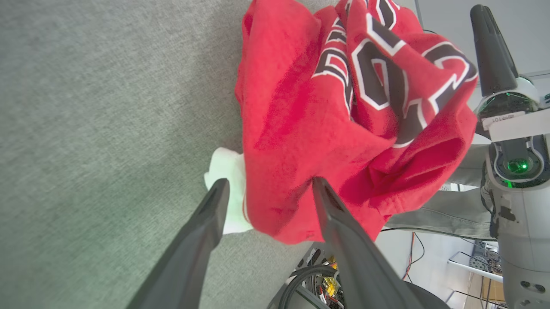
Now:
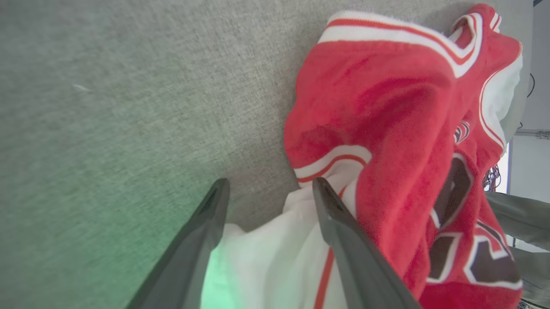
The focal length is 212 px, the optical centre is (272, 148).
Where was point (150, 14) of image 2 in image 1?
out of view
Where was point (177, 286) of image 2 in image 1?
on the gripper
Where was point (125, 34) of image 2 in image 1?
out of view
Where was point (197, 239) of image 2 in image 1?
on the gripper
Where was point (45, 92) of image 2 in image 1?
out of view
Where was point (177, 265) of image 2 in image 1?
on the gripper
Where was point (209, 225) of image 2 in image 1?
on the gripper
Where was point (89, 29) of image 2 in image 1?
out of view
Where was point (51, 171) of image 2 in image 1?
out of view
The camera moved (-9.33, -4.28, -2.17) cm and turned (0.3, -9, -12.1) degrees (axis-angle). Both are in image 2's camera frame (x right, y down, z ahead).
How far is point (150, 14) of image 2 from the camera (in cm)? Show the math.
Match in image 1: out of view, so can't triangulate
Depth by eye ≈ 8.7 cm
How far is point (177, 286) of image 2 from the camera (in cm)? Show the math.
Match in image 1: it moves with the camera, so can't triangulate
Depth by eye ≈ 5.6 cm
